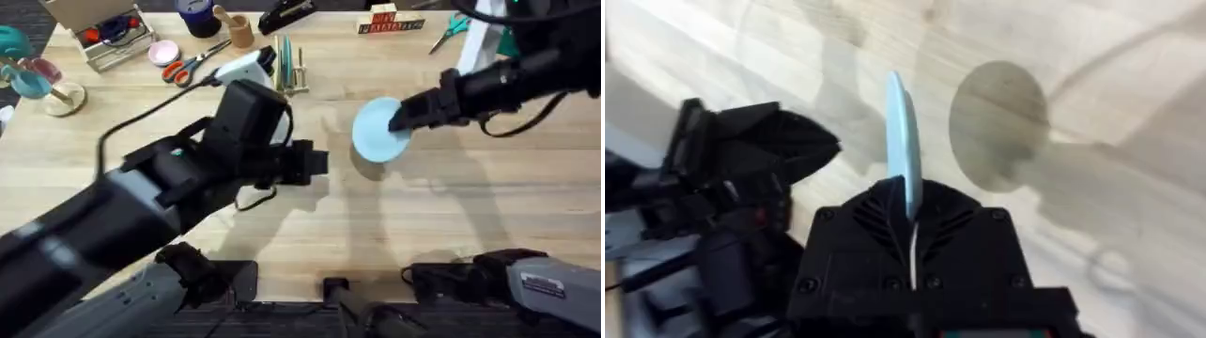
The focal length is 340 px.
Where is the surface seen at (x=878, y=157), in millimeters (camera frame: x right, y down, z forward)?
(-35, -8, 394)

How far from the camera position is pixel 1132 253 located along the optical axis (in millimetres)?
272

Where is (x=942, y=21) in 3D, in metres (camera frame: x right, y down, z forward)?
(0.030, -0.128, 0.308)

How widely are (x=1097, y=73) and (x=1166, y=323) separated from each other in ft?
0.674

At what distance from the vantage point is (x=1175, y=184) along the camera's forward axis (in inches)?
9.61

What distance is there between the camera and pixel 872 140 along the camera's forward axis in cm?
39.3

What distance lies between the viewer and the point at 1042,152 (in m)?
0.290

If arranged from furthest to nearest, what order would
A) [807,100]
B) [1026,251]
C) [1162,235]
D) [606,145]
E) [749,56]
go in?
[749,56]
[807,100]
[1026,251]
[1162,235]
[606,145]

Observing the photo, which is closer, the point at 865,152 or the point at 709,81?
the point at 865,152

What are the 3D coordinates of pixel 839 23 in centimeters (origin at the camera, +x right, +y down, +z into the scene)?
(-7.7, -15.4, 37.5)

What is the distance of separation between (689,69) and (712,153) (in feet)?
1.342

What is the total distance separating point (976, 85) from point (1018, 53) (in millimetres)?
44

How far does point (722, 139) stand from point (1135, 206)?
1.093 feet

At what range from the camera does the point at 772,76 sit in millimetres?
463

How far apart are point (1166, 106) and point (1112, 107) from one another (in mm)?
32

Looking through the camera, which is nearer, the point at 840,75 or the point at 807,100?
the point at 840,75

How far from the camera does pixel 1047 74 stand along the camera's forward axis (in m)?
0.271

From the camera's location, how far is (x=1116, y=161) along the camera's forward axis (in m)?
0.261

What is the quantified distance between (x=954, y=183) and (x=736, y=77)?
37.7cm

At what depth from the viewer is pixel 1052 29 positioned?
0.261 meters

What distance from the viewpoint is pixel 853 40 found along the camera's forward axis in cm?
37.0

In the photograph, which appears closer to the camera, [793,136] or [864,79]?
[793,136]

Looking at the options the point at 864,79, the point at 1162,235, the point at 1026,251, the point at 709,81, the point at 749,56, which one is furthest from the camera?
the point at 709,81
